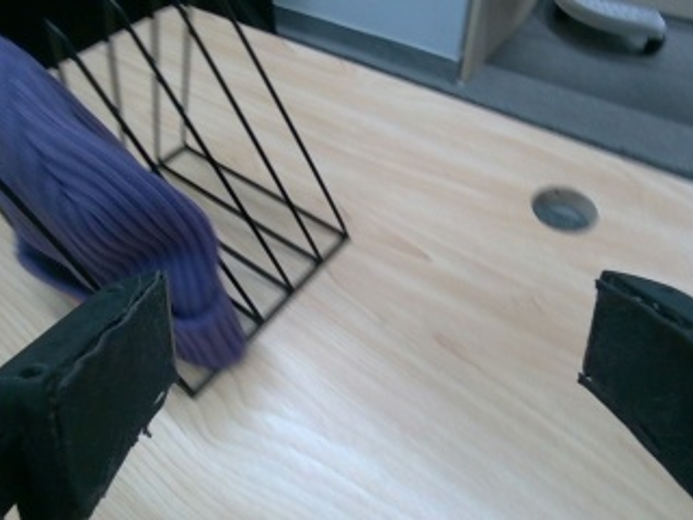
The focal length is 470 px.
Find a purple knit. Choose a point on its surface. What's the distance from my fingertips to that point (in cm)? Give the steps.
Where the fingertips would meet: at (376, 287), depth ≈ 11.2 cm
Purple knit: at (131, 228), depth ≈ 21.5 cm
Forward = object depth - fingertip depth = 21.5 - 11.2 = 10.3 cm
Right of the fingertips ≈ -10.4 cm
Down from the fingertips ≈ -2.1 cm
Straight-line distance = sqrt(forward^2 + right^2 + down^2) = sqrt(10.3^2 + (-10.4)^2 + (-2.1)^2) = 14.8 cm
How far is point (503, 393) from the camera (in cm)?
28.0
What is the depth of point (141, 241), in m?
0.223
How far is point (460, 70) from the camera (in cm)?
145.1
